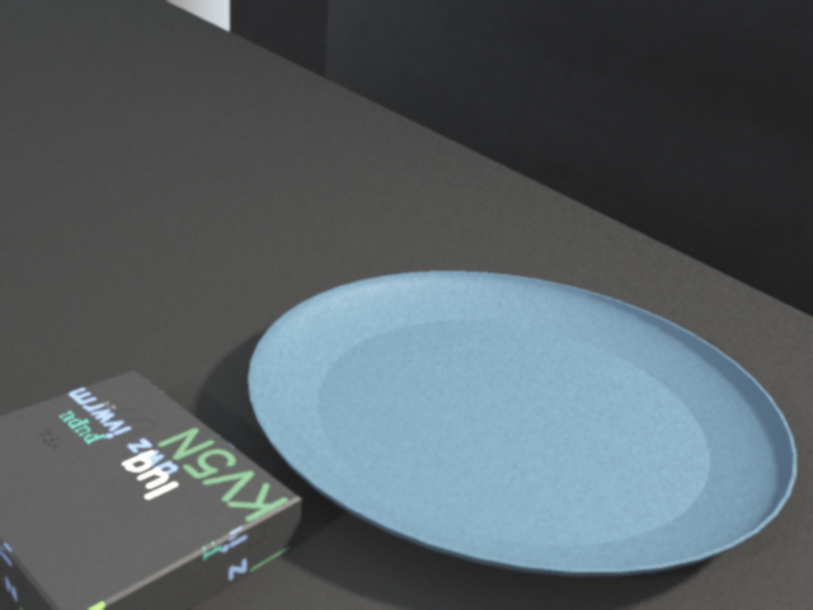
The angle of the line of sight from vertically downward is 64°.
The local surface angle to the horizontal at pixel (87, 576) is 0°.
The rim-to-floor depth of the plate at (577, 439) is 12 mm.
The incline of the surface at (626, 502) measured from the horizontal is 0°.
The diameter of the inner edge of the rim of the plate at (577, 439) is 176 mm.
